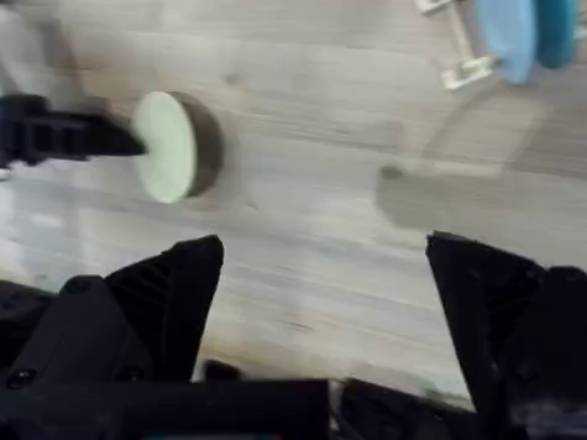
> From the camera, how far is the rack at 464,66?
A) 1.781 m
B) 0.374 m
C) 1.059 m
D) 0.630 m
B) 0.374 m
> Depth-wise, how much farther is the spot at 95,207 than the cream plate at 166,145?
A) 0.074 m
B) 0.041 m
A) 0.074 m
> Of the spot at 571,257 and the spot at 27,56, is the latter farther from the camera?
A) Yes
B) No
A) Yes
> does the spot at 308,288 sit closer to the lens than the spot at 355,40 does
A) No
B) Yes
A) No
> What's the distance between the rack at 464,66 and the cream plate at 166,145?
A) 0.658 m
B) 0.306 m
B) 0.306 m
> Where along the depth axis is the spot at 352,202, counting from the camera?
A) 0.896 m
B) 0.444 m
C) 0.220 m
D) 0.109 m
B) 0.444 m
